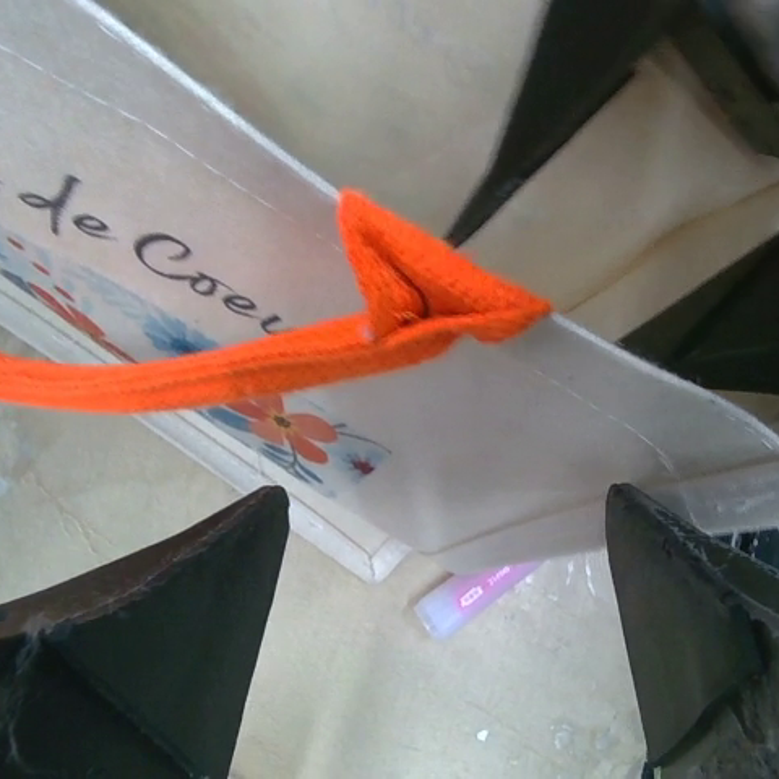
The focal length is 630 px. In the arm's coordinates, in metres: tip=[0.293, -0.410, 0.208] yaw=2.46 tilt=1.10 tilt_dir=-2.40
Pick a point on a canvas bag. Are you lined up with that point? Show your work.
Canvas bag: pixel (489, 450)
Spot straight below the gripper: (357, 530)
Gap right in the picture ≈ 0.012 m
Gap up in the picture ≈ 0.012 m
Picture right, in the arm's axes = (cos(yaw), sin(yaw)) = (cos(2.46), sin(2.46)) = (-0.777, 0.630)
Picture up, in the arm's axes = (-sin(yaw), cos(yaw)) = (-0.630, -0.777)
Move = gap right × picture right + gap up × picture up = 0.012 × (-0.777, 0.630) + 0.012 × (-0.630, -0.777) = (-0.017, -0.002) m
Goal = tip + move = (0.293, -0.410) + (-0.017, -0.002) = (0.276, -0.412) m
Length of the move = √((-0.017)² + (-0.002)²) = 0.017 m
Lined up (within 0.02 m)? 0.017 < 0.02, so yes
